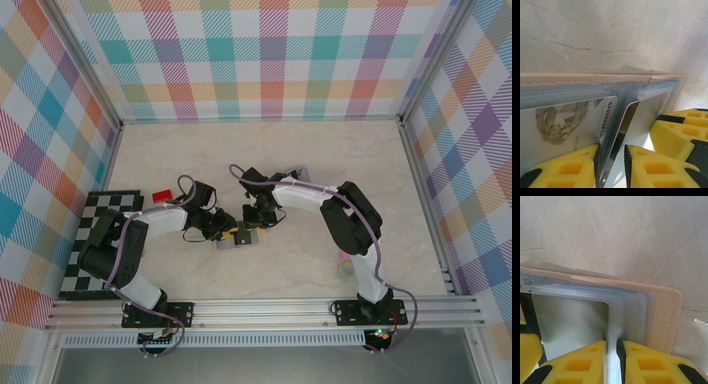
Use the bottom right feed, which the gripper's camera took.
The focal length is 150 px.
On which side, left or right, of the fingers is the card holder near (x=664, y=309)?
right
